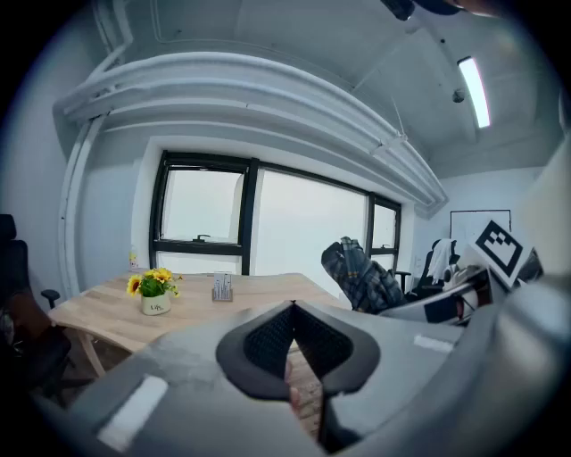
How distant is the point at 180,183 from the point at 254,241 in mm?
928

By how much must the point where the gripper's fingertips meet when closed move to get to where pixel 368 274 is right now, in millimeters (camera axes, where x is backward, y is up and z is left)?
(-48, -5, -98)

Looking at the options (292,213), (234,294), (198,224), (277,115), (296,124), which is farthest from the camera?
(292,213)

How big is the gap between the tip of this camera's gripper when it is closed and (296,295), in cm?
66.5

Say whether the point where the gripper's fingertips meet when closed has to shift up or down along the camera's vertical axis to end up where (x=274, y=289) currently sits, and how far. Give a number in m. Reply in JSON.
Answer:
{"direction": "down", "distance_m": 0.302}

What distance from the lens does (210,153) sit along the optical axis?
1085mm

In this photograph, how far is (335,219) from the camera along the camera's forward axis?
1.589 m

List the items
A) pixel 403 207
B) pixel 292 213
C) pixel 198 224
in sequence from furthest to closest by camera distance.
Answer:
pixel 403 207
pixel 292 213
pixel 198 224

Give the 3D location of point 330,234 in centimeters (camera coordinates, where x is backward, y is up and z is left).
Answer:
(-156.3, -5.0, -51.4)

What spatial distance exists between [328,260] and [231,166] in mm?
1292

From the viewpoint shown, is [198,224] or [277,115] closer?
[277,115]

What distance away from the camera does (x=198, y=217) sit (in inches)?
44.59

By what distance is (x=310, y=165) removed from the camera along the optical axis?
4.124 ft

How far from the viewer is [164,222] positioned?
3.337 feet

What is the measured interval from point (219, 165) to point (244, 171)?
0.245 meters

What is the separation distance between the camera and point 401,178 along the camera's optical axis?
155.3cm

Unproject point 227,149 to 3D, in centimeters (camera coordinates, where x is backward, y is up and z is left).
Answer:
(-102.6, 71.3, 53.3)

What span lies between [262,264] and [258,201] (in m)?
0.631

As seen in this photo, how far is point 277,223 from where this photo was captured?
4.463ft

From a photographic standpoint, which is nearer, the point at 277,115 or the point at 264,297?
the point at 264,297

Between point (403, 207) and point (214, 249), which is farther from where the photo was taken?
point (403, 207)

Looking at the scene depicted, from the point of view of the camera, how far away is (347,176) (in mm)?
1374

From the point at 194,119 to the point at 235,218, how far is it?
953 mm

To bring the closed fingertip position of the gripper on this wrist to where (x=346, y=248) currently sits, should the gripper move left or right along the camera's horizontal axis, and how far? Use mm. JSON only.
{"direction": "right", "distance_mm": 76}

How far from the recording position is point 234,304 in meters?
0.547

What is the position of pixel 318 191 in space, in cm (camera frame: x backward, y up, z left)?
(-150.6, 44.9, -35.4)

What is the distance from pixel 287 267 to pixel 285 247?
0.212 meters
